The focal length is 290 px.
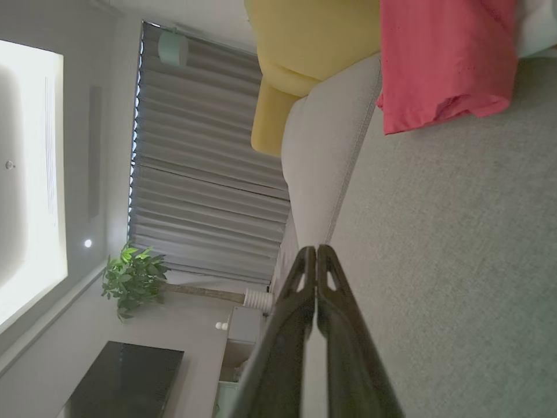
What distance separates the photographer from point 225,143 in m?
3.60

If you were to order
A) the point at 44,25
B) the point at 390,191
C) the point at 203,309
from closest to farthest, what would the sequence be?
the point at 390,191
the point at 44,25
the point at 203,309

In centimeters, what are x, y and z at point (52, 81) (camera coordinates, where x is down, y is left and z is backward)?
(-103.4, 183.2, -257.3)

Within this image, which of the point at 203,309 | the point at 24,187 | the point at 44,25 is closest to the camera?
the point at 44,25

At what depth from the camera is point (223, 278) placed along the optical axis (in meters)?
4.18

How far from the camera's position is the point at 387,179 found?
266 mm

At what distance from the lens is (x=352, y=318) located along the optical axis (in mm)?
70

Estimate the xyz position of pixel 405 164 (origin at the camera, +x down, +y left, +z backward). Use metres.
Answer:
(-0.038, -0.109, -0.238)

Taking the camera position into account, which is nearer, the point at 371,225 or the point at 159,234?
the point at 371,225

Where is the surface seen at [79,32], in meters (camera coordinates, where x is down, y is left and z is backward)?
(-1.521, 1.705, -2.721)

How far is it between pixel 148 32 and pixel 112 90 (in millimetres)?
715

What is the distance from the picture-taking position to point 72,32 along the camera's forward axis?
8.662ft

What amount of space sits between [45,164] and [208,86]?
1.74m

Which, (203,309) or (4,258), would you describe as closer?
(4,258)

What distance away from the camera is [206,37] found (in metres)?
3.10

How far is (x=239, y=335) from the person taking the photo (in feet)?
9.14

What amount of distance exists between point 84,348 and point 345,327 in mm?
3456

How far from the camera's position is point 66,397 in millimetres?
2263

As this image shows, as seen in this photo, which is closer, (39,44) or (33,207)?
(39,44)

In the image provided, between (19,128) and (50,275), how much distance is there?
1.41 meters

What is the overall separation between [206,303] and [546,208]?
3.83 m

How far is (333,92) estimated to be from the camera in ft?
2.62

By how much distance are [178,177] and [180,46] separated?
1.45m
